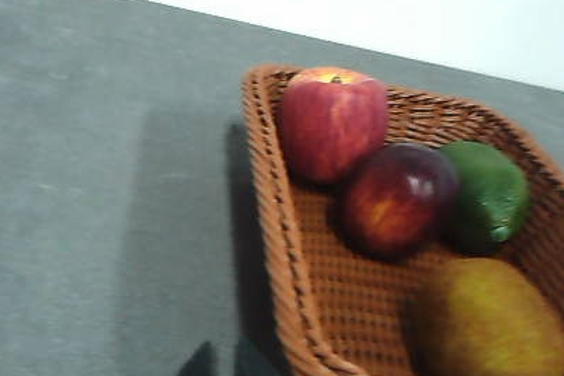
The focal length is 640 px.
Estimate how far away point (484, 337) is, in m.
0.26
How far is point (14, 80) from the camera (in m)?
0.46
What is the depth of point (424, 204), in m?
0.33
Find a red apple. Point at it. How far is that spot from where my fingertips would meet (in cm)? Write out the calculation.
Where the fingertips would meet: at (231, 360), depth: about 12.3 cm
Red apple: at (333, 122), depth: about 36.8 cm
Ahead = object depth - fingertip depth = 36.8 - 12.3 = 24.5 cm
Right of the fingertips: about 6.1 cm
Down from the fingertips: about -7.9 cm
Distance = sqrt(ahead^2 + right^2 + down^2) = sqrt(24.5^2 + 6.1^2 + (-7.9)^2) = 26.5 cm
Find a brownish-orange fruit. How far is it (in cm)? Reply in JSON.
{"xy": [490, 330], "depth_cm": 26.3}
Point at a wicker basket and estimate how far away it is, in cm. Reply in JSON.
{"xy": [357, 333], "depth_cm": 30.1}
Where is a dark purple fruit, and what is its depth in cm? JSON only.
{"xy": [394, 198], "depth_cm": 32.9}
